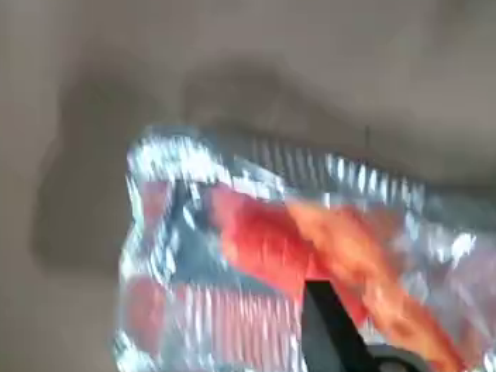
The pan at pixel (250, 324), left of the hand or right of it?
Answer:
right
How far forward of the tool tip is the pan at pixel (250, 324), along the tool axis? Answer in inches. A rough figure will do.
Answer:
6
